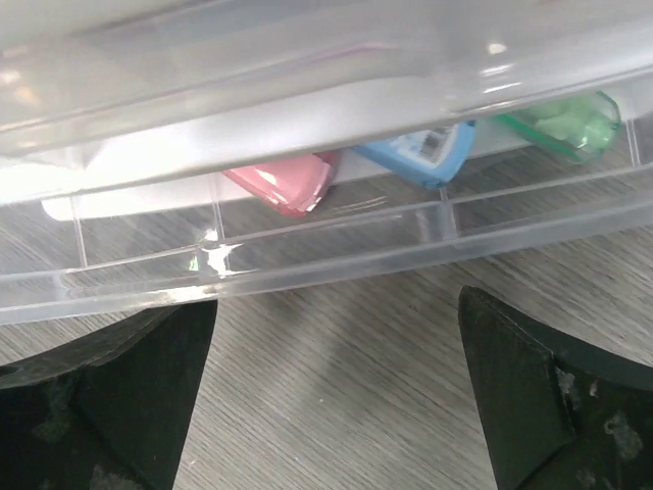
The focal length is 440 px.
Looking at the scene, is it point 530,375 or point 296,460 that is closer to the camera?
point 530,375

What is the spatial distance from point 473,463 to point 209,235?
0.13 meters

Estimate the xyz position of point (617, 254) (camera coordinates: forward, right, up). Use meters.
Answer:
(0.145, 0.099, -0.003)

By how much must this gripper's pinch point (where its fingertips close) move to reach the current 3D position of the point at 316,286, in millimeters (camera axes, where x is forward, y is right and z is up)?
(17, -6, 2)

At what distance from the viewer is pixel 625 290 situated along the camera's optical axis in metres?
0.14

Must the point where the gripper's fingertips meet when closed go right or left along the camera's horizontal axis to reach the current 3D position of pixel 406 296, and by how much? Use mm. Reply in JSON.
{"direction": "right", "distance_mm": 27}

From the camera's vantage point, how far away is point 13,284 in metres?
0.20

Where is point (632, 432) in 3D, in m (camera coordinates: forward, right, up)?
(0.060, 0.043, -0.026)

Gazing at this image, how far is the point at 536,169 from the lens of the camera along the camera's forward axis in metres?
0.15

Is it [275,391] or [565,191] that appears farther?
[275,391]

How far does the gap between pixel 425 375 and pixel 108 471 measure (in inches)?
4.25

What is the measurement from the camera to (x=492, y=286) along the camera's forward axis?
154mm

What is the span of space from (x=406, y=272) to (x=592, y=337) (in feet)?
0.22

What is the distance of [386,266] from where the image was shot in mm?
161

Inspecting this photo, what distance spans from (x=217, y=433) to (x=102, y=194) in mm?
108

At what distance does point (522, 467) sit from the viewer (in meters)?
0.10

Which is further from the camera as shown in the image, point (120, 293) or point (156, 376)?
point (120, 293)

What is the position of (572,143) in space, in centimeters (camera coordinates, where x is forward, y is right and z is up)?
(13.7, 7.9, 3.2)

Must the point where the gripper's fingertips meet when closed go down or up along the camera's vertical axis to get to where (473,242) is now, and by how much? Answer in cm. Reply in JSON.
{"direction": "up", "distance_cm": 1.8}

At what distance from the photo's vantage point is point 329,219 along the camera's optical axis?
0.17 meters

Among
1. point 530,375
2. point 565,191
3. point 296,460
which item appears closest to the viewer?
point 530,375

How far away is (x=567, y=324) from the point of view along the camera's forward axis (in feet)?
0.49

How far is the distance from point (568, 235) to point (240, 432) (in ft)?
0.47

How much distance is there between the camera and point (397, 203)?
6.28 inches

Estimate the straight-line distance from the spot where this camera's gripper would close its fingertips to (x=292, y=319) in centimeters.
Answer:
2.8

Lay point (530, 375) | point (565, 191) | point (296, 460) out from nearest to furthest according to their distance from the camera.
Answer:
point (530, 375) < point (565, 191) < point (296, 460)

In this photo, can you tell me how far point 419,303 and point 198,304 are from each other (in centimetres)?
7.7
